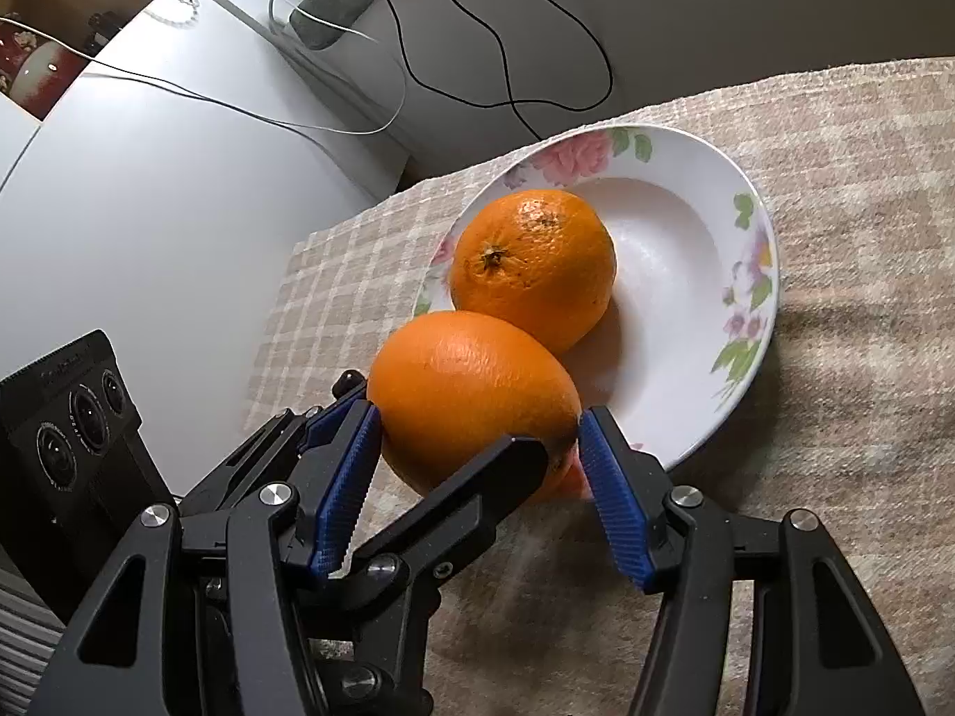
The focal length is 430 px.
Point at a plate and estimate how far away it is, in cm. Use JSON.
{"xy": [675, 351], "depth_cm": 15.4}
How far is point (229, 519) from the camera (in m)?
0.066
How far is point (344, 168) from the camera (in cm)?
61.3
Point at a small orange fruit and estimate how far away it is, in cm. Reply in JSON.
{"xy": [536, 254], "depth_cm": 15.5}
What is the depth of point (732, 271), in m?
0.137
